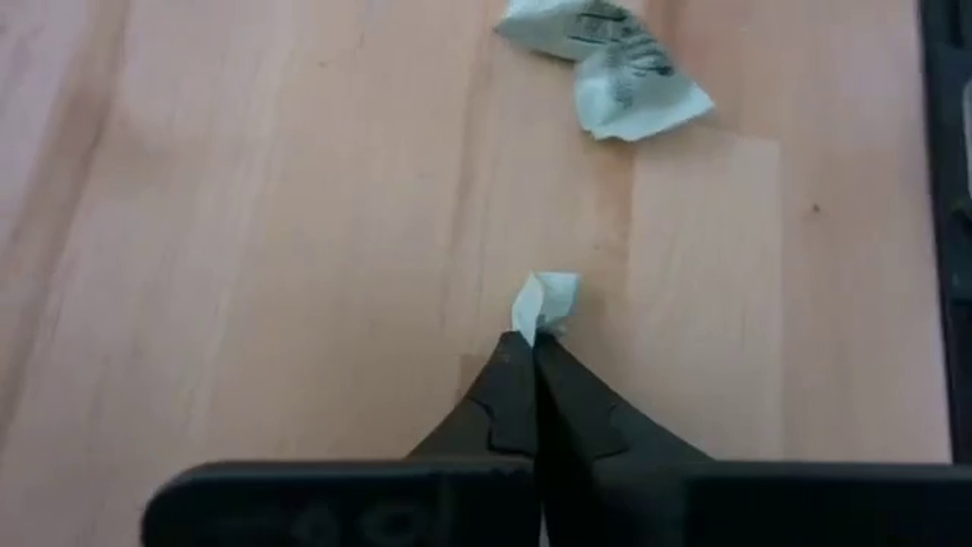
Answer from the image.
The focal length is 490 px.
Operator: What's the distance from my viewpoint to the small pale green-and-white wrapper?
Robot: Roughly 10 cm from the viewpoint.
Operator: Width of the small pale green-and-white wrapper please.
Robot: About 1 cm.
